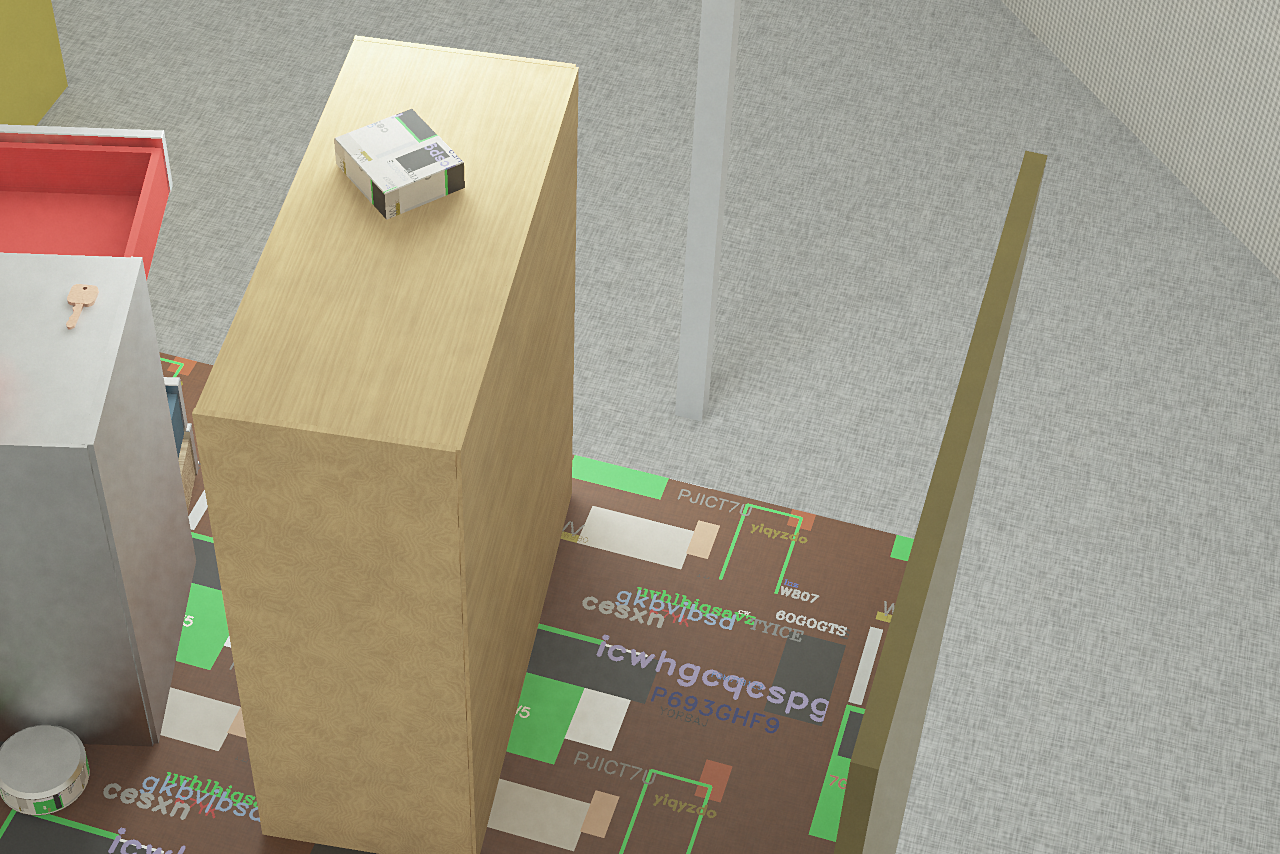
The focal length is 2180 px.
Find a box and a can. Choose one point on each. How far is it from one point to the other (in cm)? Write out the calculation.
Box: pixel (399, 163), depth ≈ 179.0 cm
Can: pixel (42, 769), depth ≈ 204.2 cm
Gap across the image ≈ 64.9 cm
Depth gap = 204.2 - 179.0 = 25.2 cm
Distance = √(gap across the image² + depth gap²) = √(64.9² + 25.2²) = 69.6 cm
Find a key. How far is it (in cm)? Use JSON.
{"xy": [80, 300], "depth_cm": 191.2}
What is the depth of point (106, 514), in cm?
186.3
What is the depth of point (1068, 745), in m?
3.02
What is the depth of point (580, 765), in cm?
210.7
